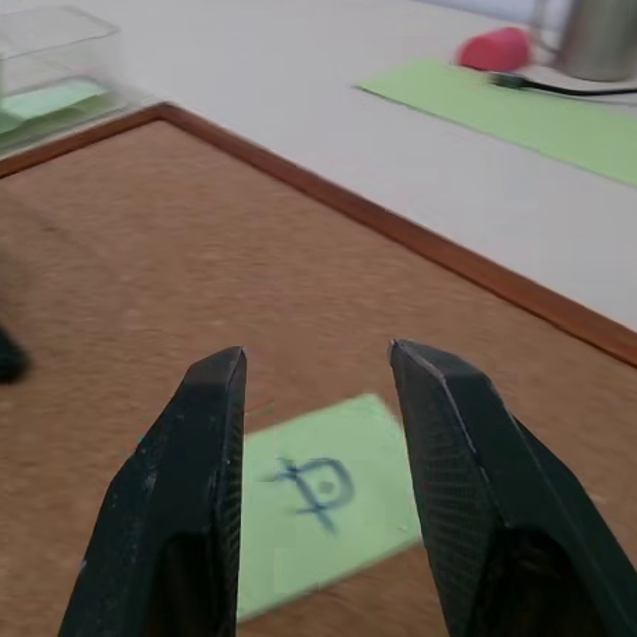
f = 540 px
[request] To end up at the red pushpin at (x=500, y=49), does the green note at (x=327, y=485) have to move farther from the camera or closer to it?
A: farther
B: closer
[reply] A
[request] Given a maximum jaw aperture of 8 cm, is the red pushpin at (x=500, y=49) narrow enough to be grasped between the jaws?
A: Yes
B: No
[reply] A
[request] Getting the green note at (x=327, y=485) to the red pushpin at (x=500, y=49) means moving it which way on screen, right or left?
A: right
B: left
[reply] A
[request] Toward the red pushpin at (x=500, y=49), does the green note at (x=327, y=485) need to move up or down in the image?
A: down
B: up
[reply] B
